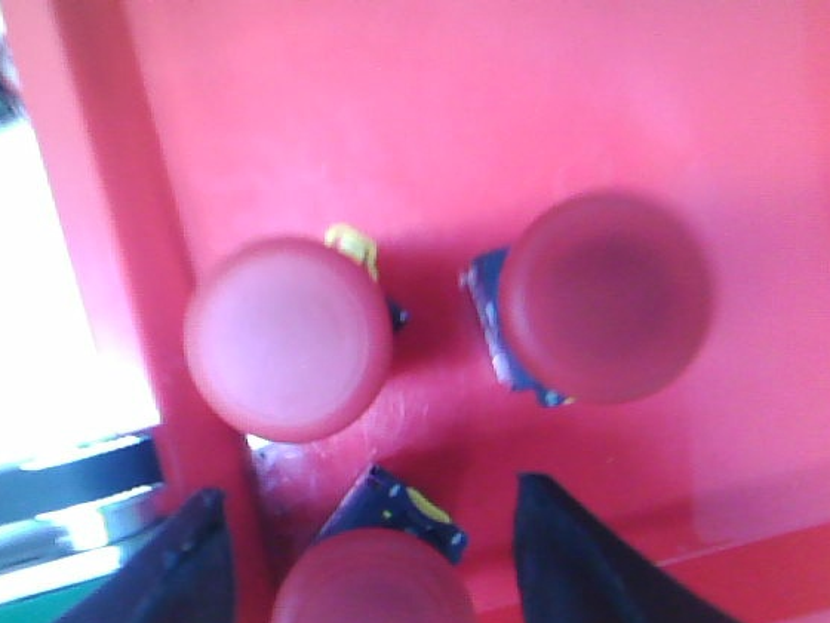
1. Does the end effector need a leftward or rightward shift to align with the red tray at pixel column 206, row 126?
Left.
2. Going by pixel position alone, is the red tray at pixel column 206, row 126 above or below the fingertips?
Above.
